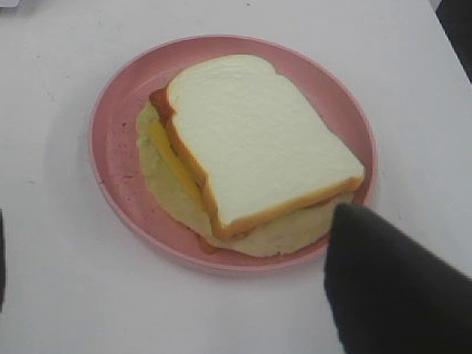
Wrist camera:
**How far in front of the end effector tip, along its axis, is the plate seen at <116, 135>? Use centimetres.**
roughly 29 cm

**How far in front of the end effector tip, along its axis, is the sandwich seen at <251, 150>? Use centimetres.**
roughly 23 cm

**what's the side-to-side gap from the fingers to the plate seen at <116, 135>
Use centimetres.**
left by 3 cm

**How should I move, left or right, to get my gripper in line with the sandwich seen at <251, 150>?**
right

